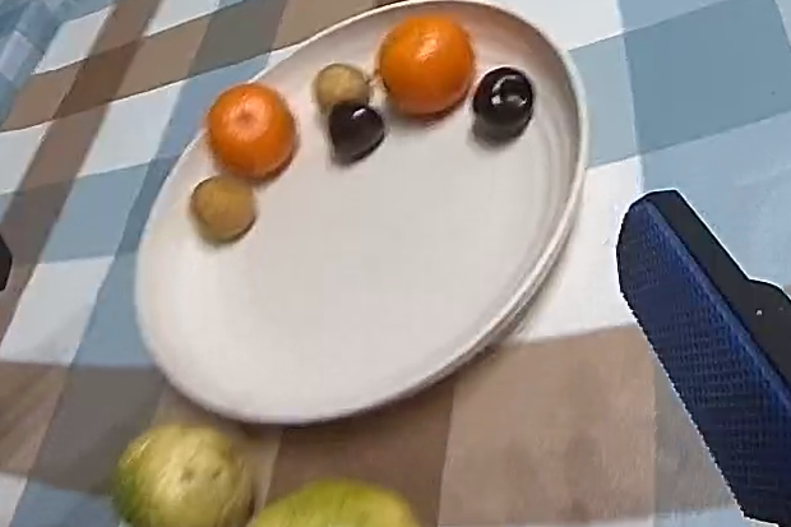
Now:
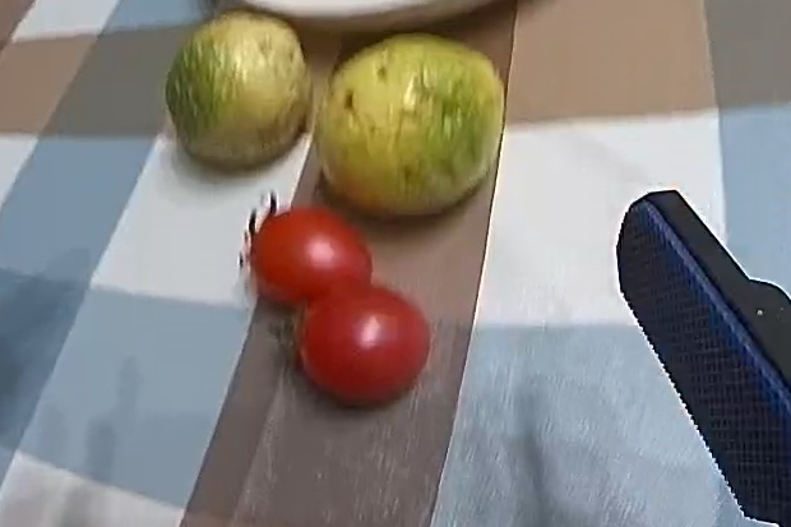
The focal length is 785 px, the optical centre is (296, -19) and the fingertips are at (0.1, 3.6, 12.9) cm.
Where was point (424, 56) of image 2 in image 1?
[328, 520]
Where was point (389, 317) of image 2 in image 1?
out of view
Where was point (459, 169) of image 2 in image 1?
out of view
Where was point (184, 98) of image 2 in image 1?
[127, 510]
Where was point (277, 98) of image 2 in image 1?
[207, 517]
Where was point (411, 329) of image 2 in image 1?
out of view
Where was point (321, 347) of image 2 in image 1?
out of view
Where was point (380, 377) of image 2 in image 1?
out of view
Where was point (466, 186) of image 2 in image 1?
out of view
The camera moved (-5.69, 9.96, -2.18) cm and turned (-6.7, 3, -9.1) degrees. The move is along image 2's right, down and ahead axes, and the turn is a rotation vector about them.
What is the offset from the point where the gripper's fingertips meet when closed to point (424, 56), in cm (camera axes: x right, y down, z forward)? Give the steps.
Same point in image 1: (328, 520)
Lens distortion: too large to triangulate
Depth by eye ≈ 20.7 cm
Right of the camera = (x − centre x) × depth ÷ focal length = (424 − 296) × 20.7 ÷ 785 = 3.4 cm
Down from the camera = (y − centre y) × depth ÷ focal length = (56 − (-19)) × 20.7 ÷ 785 = 2.0 cm
Offset = (right, down, depth) − fingertips = (3.4, 2.0, 20.7) − (0.1, 3.6, 12.9) = (3.3, -1.6, 7.8) cm
Between the fingers? no
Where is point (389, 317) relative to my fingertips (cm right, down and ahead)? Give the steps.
Same point in image 1: out of view, so can't triangulate
Depth by eye ≈ 17.6 cm
Right of the camera ≈ 2.2 cm
Down from the camera ≈ 8.1 cm
Offset = (right, down, depth) − fingertips = (2.2, 8.1, 17.6) − (0.1, 3.6, 12.9) = (2.1, 4.5, 4.7) cm
Between the fingers? no
